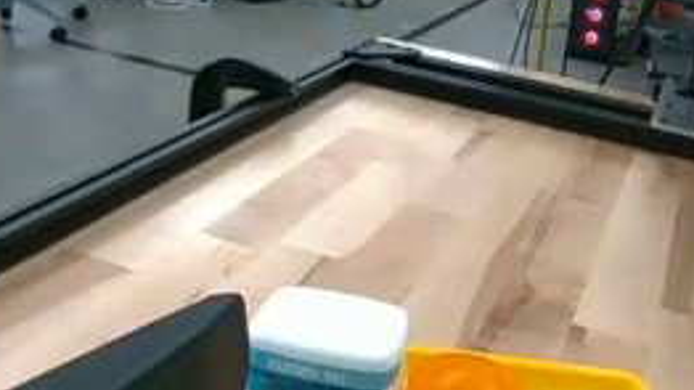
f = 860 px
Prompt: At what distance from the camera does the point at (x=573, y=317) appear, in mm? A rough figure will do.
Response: The distance between the camera and the point at (x=573, y=317) comes out to 452 mm.

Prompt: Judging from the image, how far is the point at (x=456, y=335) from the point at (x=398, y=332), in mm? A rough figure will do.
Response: The distance from the point at (x=456, y=335) to the point at (x=398, y=332) is 165 mm.

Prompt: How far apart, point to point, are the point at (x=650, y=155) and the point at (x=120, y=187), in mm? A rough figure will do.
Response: The estimated distance from the point at (x=120, y=187) to the point at (x=650, y=155) is 425 mm.

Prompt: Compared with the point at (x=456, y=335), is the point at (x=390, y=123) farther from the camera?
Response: yep

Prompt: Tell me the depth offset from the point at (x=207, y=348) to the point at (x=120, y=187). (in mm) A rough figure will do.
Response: The extra depth of the point at (x=120, y=187) over the point at (x=207, y=348) is 440 mm.

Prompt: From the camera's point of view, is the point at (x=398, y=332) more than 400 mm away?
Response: nope

